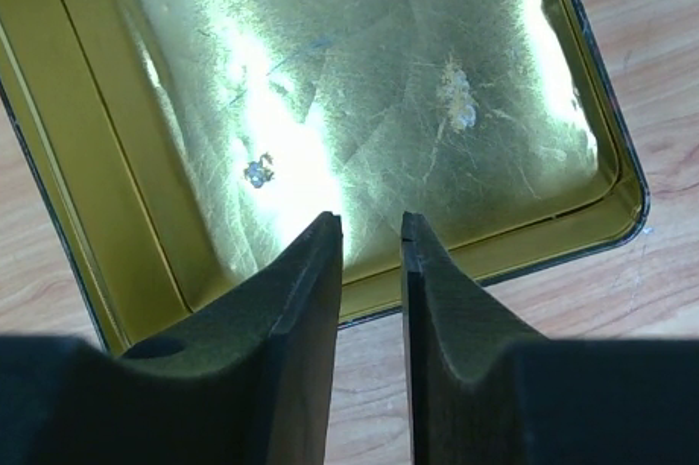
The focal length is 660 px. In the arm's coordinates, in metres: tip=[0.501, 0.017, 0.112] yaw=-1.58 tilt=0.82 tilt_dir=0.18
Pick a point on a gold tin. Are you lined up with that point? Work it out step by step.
Gold tin: pixel (17, 58)
Spot straight below the gripper: (425, 184)
Error right in the picture ≈ -0.122 m
Error up in the picture ≈ 0.042 m
Picture right, in the arm's axes = (cos(yaw), sin(yaw)) = (cos(-1.58), sin(-1.58)) = (-0.009, -1.000)
Picture up, in the arm's axes = (-sin(yaw), cos(yaw)) = (1.000, -0.009)
Move = error right × picture right + error up × picture up = -0.122 × (-0.009, -1.000) + 0.042 × (1.000, -0.009) = (0.043, 0.122) m
Target = tip + move = (0.501, 0.017) + (0.043, 0.122) = (0.544, 0.139) m
Length of the move = √(0.043² + 0.122²) = 0.129 m
Lined up (within 0.02 m)? 0.129 ≥ 0.02, so no
